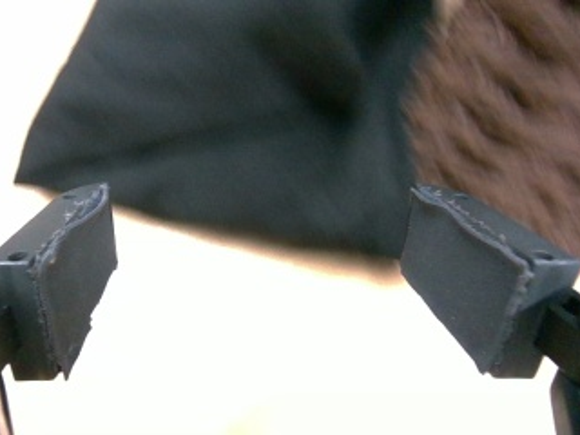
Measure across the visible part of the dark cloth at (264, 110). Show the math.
Real size ≈ 16.3 cm
Endpoints: (55, 85), (402, 127)
Size in pixels = √((402 − 55)² + (127 − 85)²) = 350 px
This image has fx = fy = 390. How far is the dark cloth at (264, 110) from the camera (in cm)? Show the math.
Distance from the camera = focal length × real size / size in pixels = 390 × 16.3 / 350 = 18.2 cm
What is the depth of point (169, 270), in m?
0.14
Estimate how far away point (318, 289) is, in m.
0.14
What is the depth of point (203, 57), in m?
0.18
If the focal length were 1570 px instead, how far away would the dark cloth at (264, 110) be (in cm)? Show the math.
Distance from the camera = focal length × real size / size in pixels = 1570 × 16.3 / 350 = 73.1 cm
